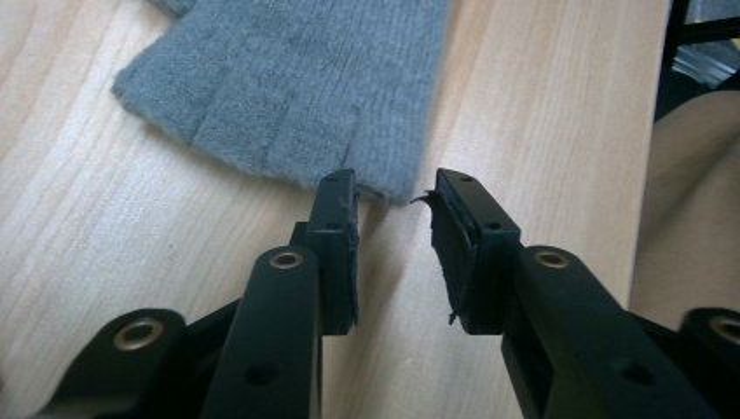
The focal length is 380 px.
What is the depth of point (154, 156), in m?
0.120
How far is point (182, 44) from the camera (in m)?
0.129
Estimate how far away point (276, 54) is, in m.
0.136
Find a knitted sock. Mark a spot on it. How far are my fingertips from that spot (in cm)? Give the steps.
Where the fingertips would meet: pixel (386, 193), depth ~ 10.8 cm
Knitted sock: pixel (283, 82), depth ~ 13.3 cm
Ahead = object depth - fingertip depth = 13.3 - 10.8 = 2.5 cm
Right of the fingertips ~ -3.5 cm
Down from the fingertips ~ -4.0 cm
Total distance = sqrt(ahead**2 + right**2 + down**2) = sqrt(2.5**2 + (-3.5)**2 + (-4.0)**2) = 5.9 cm
